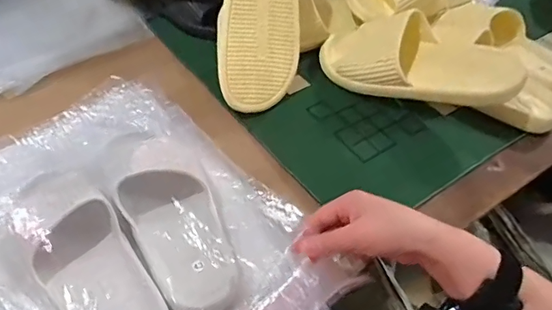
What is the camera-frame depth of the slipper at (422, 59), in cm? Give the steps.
Opposite edges: (320, 49), (527, 73)
Physical size parallel to the image plane ~ 28.6 cm
Size in pixels = sqrt((527 - 320)**2 + (73 - 49)**2) = 208 px
Focal length ~ 460 px
Distance = focal length * physical size / size in pixels = 460 * 28.6 / 208 = 63.2 cm
